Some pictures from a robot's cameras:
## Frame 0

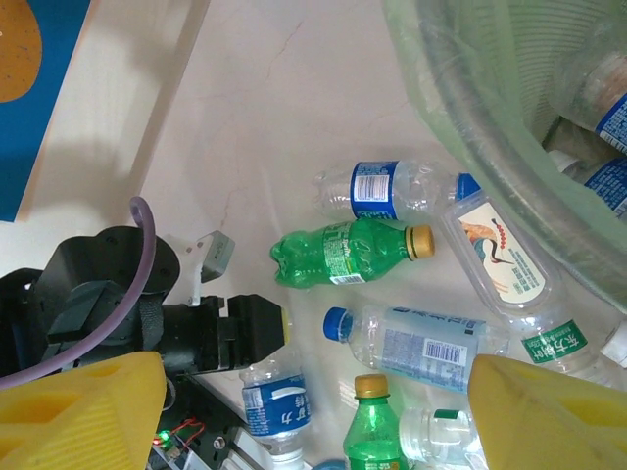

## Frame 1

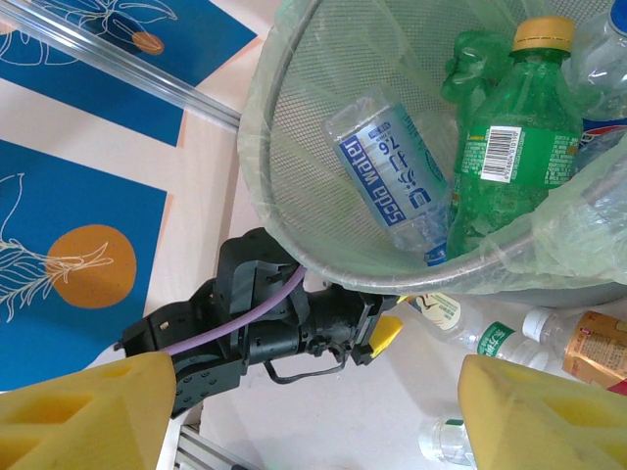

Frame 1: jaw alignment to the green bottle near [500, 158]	Right by 11 cm; up by 1 cm.
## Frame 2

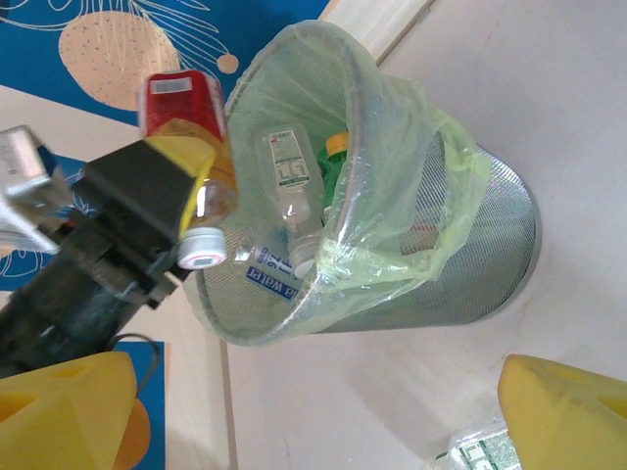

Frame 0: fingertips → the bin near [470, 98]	8 cm.
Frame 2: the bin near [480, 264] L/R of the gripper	Right.
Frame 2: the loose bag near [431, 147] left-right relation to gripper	Right.
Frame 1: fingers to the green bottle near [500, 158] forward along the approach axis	15 cm.
